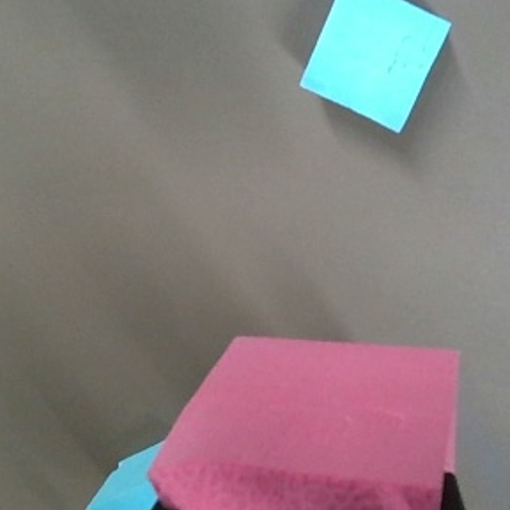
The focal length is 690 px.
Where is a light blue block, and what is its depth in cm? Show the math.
Pixel: (378, 48)
Endpoints: (322, 28), (426, 77)
Size in the image = sqrt((426 - 322)^2 + (77 - 28)^2) = 115 px
Actual size: about 5.9 cm
Depth = focal length * actual size / size in the image = 690 * 5.9 / 115 = 35.4 cm
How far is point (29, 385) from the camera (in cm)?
49.6
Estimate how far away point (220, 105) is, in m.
0.424
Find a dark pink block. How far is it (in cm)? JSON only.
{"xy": [303, 464], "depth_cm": 12.7}
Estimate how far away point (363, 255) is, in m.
0.446
